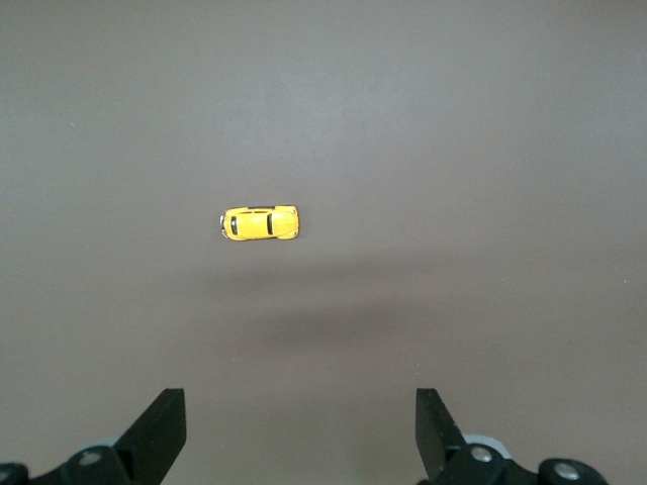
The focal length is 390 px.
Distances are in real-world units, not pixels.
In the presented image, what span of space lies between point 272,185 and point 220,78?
0.16 metres

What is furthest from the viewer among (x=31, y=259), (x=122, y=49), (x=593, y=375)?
(x=593, y=375)

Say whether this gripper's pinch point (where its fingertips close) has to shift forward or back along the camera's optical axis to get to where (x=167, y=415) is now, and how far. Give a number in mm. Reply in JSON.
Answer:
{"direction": "back", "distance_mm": 29}

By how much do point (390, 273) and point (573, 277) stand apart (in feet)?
0.92

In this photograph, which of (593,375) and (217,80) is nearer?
(217,80)

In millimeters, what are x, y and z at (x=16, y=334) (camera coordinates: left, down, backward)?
(476, 135, -596)

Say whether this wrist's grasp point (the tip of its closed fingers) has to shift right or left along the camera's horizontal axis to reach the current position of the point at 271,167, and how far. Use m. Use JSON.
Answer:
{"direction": "left", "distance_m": 0.068}

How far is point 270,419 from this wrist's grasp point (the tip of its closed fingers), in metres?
0.52

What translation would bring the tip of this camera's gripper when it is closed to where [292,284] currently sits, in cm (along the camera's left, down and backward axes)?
(4.0, -0.6, -42.2)

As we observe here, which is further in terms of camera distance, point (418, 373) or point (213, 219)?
point (418, 373)

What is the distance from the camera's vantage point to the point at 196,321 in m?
0.60

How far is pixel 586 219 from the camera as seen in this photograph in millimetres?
572

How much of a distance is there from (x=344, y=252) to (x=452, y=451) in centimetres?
46.9

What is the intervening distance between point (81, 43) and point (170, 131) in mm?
160

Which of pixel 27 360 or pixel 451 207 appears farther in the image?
pixel 27 360

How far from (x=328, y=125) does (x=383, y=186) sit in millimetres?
115

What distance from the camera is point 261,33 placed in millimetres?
521

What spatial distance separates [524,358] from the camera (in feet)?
2.01

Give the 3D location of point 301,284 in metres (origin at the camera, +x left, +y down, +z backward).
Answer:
(0.037, 0.056, -0.587)

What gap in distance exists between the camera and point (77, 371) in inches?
23.95

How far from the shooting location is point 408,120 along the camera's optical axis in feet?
1.78

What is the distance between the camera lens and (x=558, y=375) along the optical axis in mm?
618

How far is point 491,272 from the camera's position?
23.06 inches

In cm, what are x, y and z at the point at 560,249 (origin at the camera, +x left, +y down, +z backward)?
(-34.9, 0.3, -58.0)

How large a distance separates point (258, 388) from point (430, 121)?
477mm

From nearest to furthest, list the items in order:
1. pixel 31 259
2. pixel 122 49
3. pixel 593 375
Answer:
pixel 122 49 → pixel 31 259 → pixel 593 375

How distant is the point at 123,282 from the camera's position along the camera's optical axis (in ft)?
1.91
